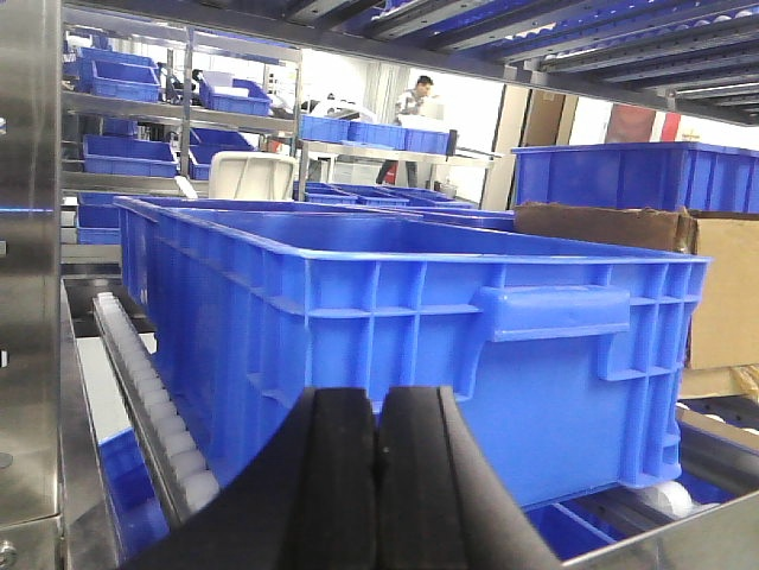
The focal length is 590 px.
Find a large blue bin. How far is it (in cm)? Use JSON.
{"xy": [391, 321], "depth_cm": 29.4}
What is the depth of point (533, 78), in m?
1.241
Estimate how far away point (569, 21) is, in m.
1.000
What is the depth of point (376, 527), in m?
0.076
